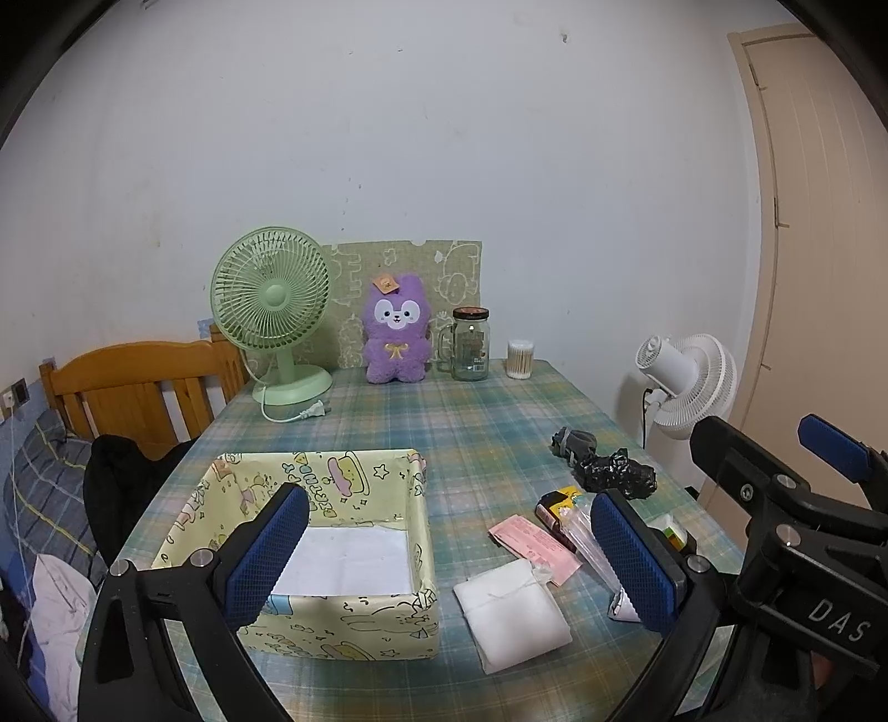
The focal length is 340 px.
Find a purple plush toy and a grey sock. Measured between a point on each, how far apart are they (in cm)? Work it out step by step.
Purple plush toy: at (394, 334), depth ≈ 65.6 cm
Grey sock: at (575, 441), depth ≈ 42.4 cm
Difference across the image ≈ 32.3 cm
Depth difference = 65.6 - 42.4 = 23.2 cm
Total distance = √(difference across the image² + depth difference²) = √(32.3² + 23.2²) = 39.8 cm
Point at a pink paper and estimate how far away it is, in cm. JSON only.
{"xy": [536, 546], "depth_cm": 29.4}
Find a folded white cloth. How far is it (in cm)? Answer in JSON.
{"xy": [513, 620], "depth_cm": 21.1}
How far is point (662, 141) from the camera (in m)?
0.624
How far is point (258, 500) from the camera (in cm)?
28.7
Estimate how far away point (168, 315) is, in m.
0.626
